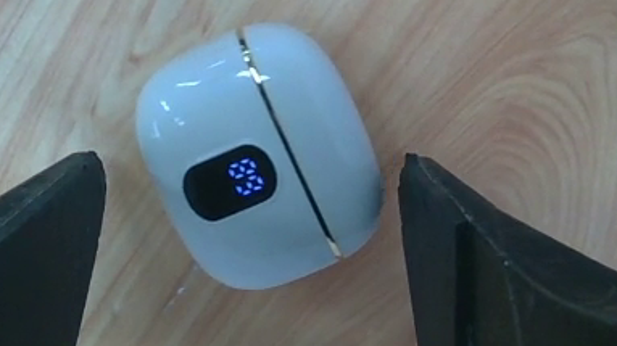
the white charging case depth estimate ... 0.135m
the white charging case measured width ... 0.043m
